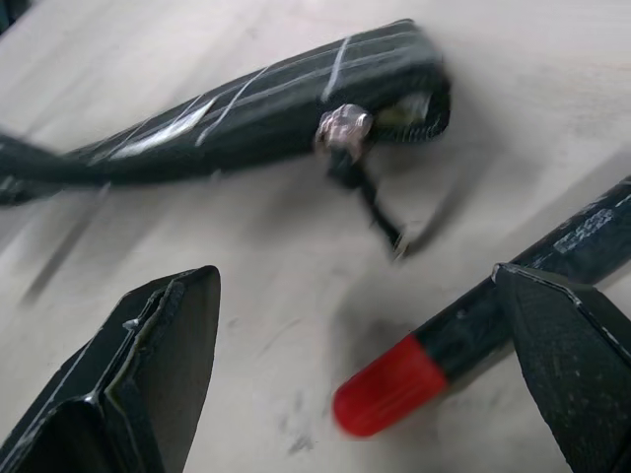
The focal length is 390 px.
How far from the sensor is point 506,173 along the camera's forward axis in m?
0.13

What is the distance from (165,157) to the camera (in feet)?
0.48

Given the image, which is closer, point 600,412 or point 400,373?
point 600,412

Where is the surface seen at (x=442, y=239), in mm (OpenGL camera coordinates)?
(43, -1, -127)

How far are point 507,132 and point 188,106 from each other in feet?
0.39

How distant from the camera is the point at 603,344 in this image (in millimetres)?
62

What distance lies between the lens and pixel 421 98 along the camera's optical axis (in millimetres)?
103

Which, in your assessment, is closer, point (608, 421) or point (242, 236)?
point (608, 421)

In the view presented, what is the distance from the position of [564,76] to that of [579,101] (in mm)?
13

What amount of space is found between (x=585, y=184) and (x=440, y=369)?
0.07 meters

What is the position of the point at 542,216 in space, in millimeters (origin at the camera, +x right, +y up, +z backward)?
(72, 6, -120)

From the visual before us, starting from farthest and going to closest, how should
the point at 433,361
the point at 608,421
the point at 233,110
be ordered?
1. the point at 233,110
2. the point at 433,361
3. the point at 608,421

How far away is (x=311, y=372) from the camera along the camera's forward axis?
127 mm

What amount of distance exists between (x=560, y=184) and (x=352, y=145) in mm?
70

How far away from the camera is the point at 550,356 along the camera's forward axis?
0.247ft

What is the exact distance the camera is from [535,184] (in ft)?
0.41

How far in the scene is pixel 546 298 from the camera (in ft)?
0.25

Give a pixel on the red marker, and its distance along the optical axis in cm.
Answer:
(473, 336), 10.3 cm
